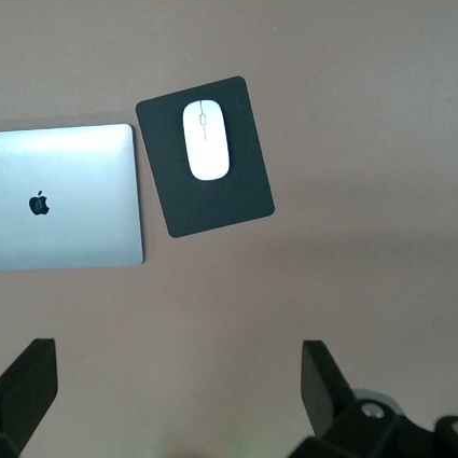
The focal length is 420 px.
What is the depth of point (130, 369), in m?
0.673
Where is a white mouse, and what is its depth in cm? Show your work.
Pixel: (203, 115)
Edge pixels: (199, 100), (212, 179)
Span in the image = sqrt((212 - 199)^2 + (179 - 100)^2) = 80 px
True span: about 11.3 cm
Depth = focal length * true span / span in the image = 420 * 11.3 / 80 = 59.3 cm
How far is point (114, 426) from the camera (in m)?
0.690
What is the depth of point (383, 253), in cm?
63.1
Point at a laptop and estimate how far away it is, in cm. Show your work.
Pixel: (35, 198)
Edge pixels: (33, 129), (41, 268)
Span in the image = sqrt((41 - 33)^2 + (268 - 129)^2) = 139 px
True span: about 21.1 cm
Depth = focal length * true span / span in the image = 420 * 21.1 / 139 = 63.8 cm
